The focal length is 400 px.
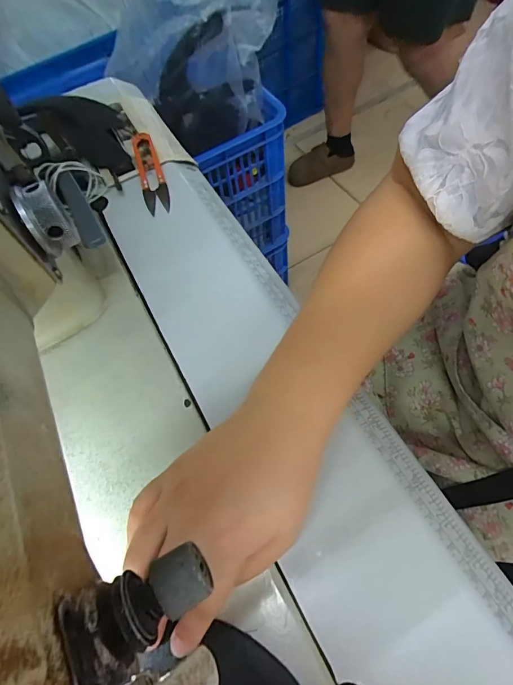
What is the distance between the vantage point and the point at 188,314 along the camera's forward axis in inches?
13.38

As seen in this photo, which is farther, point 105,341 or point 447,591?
point 105,341

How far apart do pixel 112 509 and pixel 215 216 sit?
0.925ft

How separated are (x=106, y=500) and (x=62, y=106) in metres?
0.43

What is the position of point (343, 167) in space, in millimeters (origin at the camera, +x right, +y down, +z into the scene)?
(297, -599, 1357)

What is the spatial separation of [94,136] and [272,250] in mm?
522

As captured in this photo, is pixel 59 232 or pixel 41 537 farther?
pixel 59 232

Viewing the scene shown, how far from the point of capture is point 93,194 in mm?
423

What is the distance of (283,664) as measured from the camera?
0.739ft

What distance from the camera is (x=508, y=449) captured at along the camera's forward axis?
362 mm

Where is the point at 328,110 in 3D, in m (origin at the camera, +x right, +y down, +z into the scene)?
(0.220, -0.704, 1.203)

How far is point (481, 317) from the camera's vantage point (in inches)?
12.66

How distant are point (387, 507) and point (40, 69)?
1253 millimetres

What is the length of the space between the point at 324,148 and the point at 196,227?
108.7cm

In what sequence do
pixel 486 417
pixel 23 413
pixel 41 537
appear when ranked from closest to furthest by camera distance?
pixel 41 537 < pixel 23 413 < pixel 486 417

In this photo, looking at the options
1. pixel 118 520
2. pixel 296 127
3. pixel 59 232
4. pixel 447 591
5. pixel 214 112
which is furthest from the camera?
pixel 296 127

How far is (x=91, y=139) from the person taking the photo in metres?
0.45

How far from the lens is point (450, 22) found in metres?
0.87

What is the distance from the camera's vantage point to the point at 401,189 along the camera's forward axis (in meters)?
0.28

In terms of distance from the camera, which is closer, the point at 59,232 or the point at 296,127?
the point at 59,232

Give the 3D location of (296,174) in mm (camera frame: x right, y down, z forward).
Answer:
(137, -569, 1341)

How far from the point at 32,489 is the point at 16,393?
40 mm

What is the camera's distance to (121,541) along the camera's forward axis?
0.868 ft
